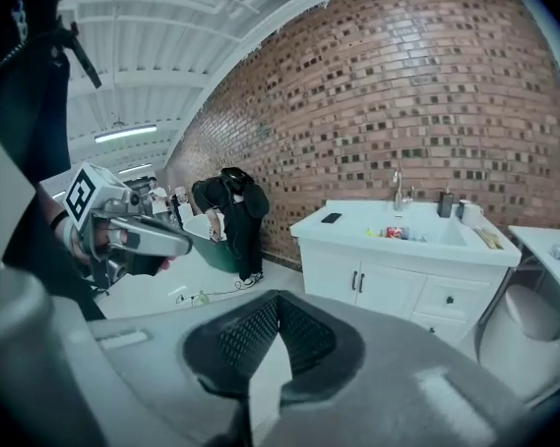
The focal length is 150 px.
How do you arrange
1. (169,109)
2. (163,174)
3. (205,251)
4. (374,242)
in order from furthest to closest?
(163,174) → (169,109) → (205,251) → (374,242)

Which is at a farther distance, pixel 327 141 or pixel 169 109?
pixel 169 109

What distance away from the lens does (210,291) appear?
1.546 meters

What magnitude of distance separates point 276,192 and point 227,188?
21.38 inches

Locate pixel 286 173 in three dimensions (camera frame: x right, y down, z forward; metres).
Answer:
(0.063, -0.457, 1.301)

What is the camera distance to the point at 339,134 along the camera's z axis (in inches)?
34.64

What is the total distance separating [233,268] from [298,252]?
0.810 metres

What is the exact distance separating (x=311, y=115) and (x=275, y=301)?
123.2cm

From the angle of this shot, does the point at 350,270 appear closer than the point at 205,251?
Yes

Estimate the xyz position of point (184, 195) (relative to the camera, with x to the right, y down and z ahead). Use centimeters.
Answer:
(-244.5, -68.4, 337.5)

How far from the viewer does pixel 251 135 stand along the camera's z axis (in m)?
1.404

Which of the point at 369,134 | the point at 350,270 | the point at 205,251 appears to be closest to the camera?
the point at 350,270

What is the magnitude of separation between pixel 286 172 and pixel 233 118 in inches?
39.90

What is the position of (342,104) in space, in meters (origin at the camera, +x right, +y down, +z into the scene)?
(0.423, -0.789, 0.774)

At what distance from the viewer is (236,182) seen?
3.544ft

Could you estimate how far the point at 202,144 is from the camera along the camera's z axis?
2.224 meters

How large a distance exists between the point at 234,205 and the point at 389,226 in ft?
3.442

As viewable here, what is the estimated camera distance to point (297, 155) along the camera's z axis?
116.0 centimetres

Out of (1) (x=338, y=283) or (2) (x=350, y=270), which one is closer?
(2) (x=350, y=270)

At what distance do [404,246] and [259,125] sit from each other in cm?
150.8

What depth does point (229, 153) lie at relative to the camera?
1.775 m

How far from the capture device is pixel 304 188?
1238 mm

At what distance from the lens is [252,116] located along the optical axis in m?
1.302
